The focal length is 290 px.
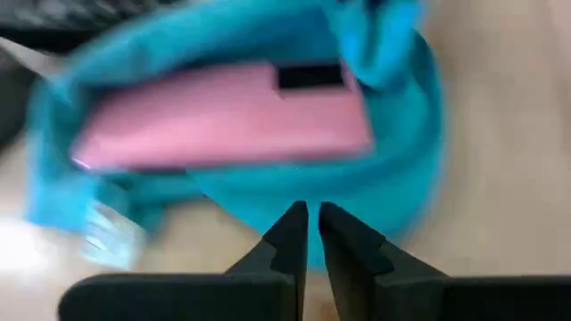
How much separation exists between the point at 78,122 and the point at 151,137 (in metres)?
0.059

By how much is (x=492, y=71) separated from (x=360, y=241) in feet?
0.627

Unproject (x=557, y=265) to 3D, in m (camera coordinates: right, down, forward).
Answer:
(0.125, 0.047, 0.133)

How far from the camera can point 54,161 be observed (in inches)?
6.38

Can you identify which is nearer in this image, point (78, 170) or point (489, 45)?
point (78, 170)

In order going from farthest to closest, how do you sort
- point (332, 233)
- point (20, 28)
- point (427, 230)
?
point (20, 28) > point (427, 230) > point (332, 233)

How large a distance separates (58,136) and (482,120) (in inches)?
10.03

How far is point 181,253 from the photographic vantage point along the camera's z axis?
147 millimetres

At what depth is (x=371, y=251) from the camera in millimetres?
67

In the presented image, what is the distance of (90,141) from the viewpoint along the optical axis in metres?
0.164

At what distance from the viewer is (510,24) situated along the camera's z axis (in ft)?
0.714

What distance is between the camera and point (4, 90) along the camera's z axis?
0.637 ft

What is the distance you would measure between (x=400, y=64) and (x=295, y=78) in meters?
0.060

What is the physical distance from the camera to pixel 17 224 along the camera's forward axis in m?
0.161

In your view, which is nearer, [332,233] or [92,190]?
[332,233]

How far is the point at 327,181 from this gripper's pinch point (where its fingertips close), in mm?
41

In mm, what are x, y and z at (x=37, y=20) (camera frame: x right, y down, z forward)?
(-172, -98, 197)

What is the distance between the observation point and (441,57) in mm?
205

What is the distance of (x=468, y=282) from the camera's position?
0.113 feet

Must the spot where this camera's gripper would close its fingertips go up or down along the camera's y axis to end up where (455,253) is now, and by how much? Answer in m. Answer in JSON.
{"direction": "down", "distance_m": 0.025}

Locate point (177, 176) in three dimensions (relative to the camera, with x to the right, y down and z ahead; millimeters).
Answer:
(-60, 7, 155)

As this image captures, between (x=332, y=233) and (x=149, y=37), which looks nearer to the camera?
(x=332, y=233)

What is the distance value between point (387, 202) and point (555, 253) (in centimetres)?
8.0

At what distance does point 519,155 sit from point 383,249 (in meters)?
0.146

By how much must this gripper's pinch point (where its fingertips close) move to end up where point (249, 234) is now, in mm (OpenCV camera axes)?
(-30, 18, 40)

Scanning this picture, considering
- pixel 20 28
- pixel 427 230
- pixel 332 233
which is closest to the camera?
pixel 332 233

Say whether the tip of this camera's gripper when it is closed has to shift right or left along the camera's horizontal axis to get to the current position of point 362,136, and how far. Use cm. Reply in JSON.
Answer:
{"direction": "right", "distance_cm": 2.8}
